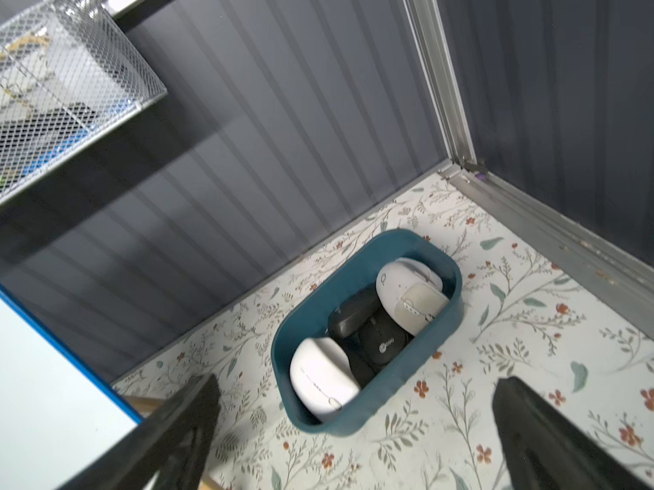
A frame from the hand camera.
Q: Would a 10 cm slot accommodate the dark teal-blue plastic storage box at pixel (396, 243) widthwise?
A: No
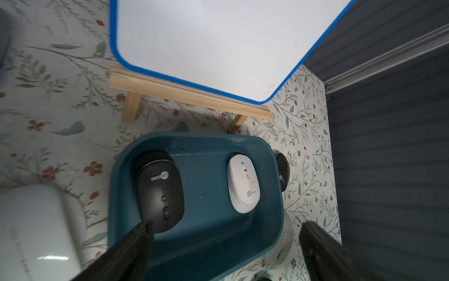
Q: Would a 8 cm slot accommodate the white mouse at pixel (244, 188) widthwise?
A: Yes
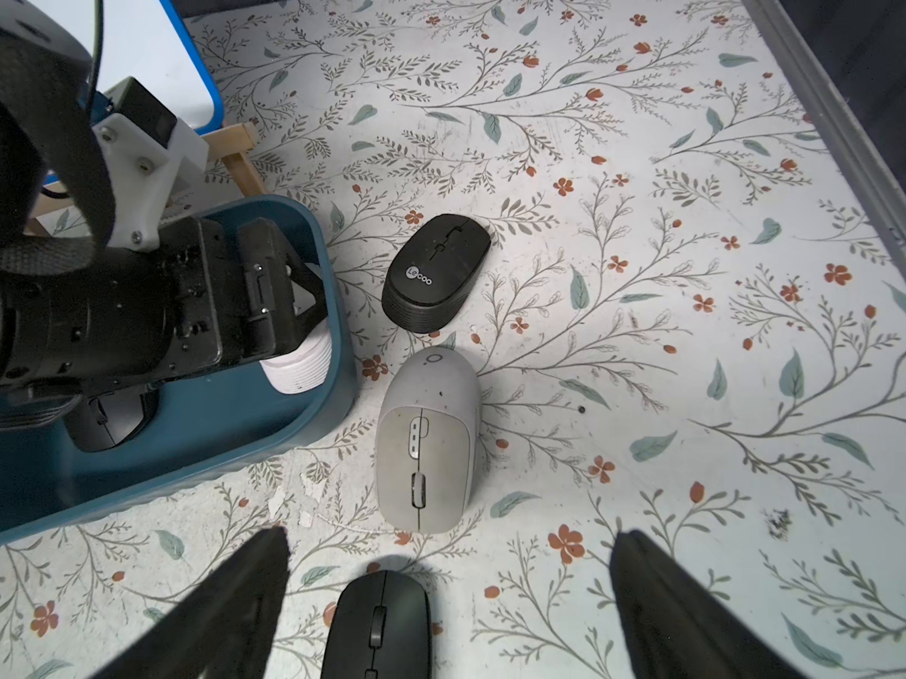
Q: Would a 3 cm slot accommodate the grey mouse at pixel (430, 416) widthwise?
A: No
